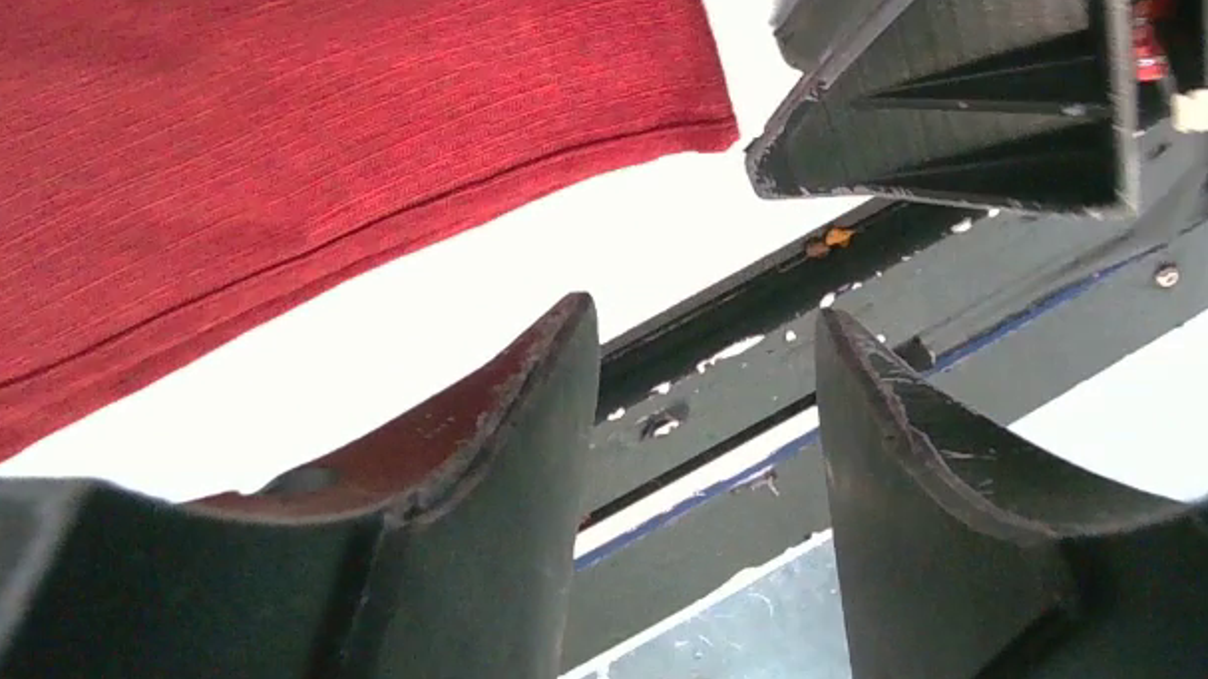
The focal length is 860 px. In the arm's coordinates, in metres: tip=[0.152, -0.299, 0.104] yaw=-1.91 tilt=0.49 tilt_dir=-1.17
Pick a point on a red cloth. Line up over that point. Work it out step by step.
Red cloth: at (281, 2)
Where the gripper would land: (577, 122)
Offset right in the picture ≈ -0.061 m
Offset up in the picture ≈ 0.039 m
Picture right, in the arm's axes = (cos(yaw), sin(yaw)) = (cos(-1.91), sin(-1.91)) = (-0.333, -0.943)
Picture up, in the arm's axes = (-sin(yaw), cos(yaw)) = (0.943, -0.333)
Move = offset right × picture right + offset up × picture up = -0.061 × (-0.333, -0.943) + 0.039 × (0.943, -0.333) = (0.057, 0.045) m
Goal = tip + move = (0.152, -0.299) + (0.057, 0.045) = (0.209, -0.254) m
Distance to move = √(0.057² + 0.045²) = 0.073 m
Lined up already (within 0.02 m)? 0.073 ≥ 0.02, so no
